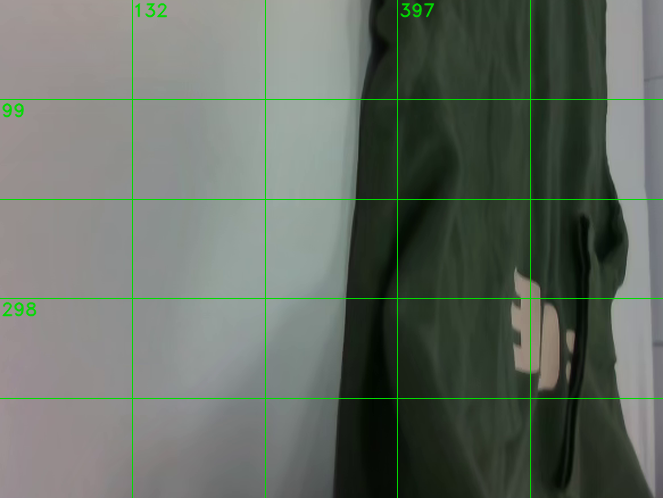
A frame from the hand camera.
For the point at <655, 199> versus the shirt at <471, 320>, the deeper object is the point at <655, 199>.
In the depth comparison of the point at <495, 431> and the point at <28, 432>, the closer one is the point at <28, 432>.
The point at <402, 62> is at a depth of 0.243 m.
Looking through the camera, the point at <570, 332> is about 0.415 m away.
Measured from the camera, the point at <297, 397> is 0.193 m away.
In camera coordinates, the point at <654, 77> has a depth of 1.004 m.
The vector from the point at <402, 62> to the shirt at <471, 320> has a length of 0.120 m.
